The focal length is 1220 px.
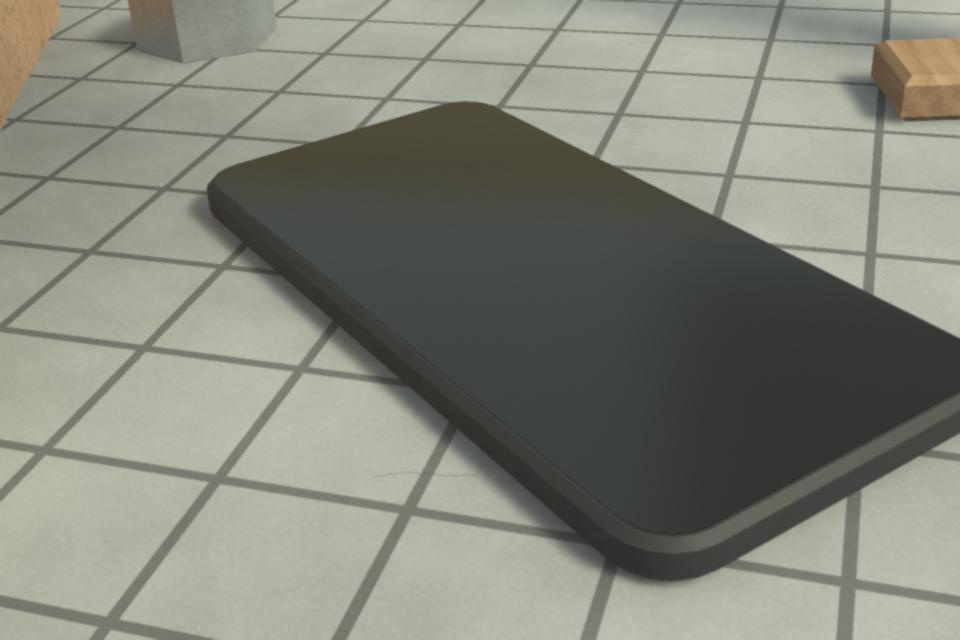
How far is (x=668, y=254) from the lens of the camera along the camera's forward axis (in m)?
0.233

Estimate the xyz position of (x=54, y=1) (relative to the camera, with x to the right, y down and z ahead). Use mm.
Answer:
(-143, -107, 409)

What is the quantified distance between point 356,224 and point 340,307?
0.030 metres

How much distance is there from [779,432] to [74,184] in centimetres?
18.9

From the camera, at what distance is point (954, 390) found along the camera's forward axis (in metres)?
0.191

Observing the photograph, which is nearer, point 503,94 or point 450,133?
point 450,133

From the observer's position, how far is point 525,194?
0.850ft

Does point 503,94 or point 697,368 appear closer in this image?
point 697,368

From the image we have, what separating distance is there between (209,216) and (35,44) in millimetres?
140

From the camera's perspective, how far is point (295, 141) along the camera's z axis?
1.023 ft

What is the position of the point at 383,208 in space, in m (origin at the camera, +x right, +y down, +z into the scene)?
(-0.020, -0.024, 0.257)

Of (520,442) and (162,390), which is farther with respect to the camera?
(162,390)

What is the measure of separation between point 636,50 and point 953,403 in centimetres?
19.4

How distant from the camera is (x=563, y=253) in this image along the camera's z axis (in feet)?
0.774

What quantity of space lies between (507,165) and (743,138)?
6.5 centimetres

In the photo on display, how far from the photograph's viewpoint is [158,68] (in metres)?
0.365

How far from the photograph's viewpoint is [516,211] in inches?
9.94

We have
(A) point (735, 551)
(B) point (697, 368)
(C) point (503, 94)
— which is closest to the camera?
(A) point (735, 551)

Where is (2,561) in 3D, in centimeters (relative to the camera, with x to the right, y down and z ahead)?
(-7.1, 3.6, 18.0)

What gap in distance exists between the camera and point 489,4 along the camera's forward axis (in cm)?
40.4

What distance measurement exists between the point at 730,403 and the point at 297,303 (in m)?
0.092

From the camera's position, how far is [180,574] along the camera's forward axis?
176mm

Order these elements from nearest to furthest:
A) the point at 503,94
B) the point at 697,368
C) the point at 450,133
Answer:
the point at 697,368 < the point at 450,133 < the point at 503,94
